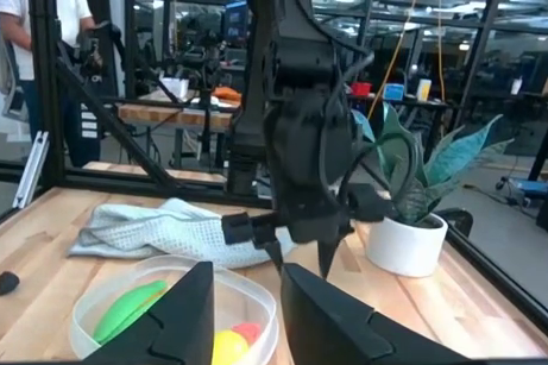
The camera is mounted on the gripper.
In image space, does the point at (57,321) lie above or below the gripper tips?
below

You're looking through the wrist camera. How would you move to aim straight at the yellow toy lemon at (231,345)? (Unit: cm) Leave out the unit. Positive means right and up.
[-0.1, -16.0]

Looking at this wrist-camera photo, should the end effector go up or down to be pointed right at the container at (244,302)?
down

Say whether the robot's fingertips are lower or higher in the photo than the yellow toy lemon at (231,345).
higher

